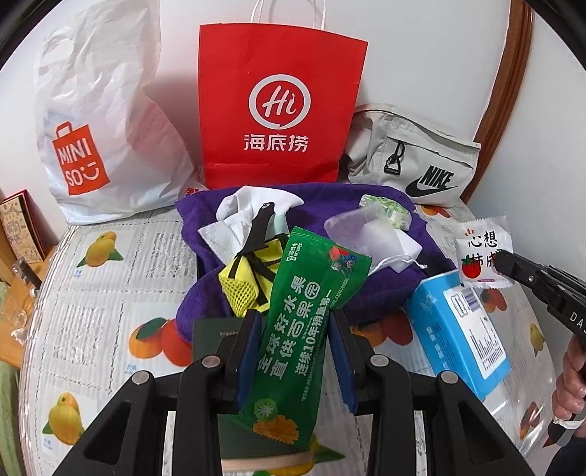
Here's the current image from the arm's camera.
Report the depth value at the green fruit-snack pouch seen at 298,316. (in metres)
0.117 metres.

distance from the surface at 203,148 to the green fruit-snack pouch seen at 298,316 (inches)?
12.2 inches.

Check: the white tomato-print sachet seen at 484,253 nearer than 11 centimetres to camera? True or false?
False.

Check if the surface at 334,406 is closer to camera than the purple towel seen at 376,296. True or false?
True.

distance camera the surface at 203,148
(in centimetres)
33.0 centimetres.

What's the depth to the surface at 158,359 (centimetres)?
18.9 centimetres.

